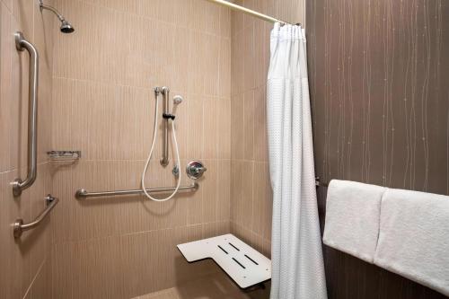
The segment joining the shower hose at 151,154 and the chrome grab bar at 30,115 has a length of 0.80 m.
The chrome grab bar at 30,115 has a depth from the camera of 1.09 m.
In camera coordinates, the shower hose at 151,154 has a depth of 1.81 m.
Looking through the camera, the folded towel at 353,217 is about 1.09 m away.
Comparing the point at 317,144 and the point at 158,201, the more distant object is the point at 158,201.
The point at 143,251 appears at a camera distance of 1.81 m.
